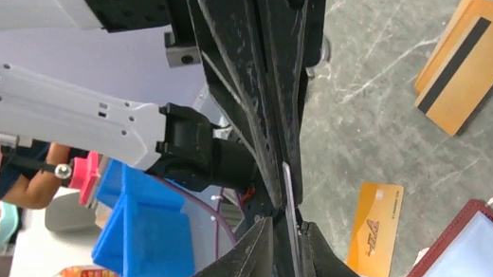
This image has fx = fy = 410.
**Within the frame, could more equal-width items be lined up side by side to the left of the red card holder at (476, 207) than to its right?**
yes

**Which side of the orange-gold VIP card at (375, 212) would you tap to send it toward the middle of the picture, right or left?**
right

**To put the orange-gold VIP card at (375, 212) at the image centre by turning the camera, should the camera turn left or right?**
right

**Reading the photo left to right like a line of English text, do you come to the red card holder at (476, 207) after or before the photo's centre?**
after

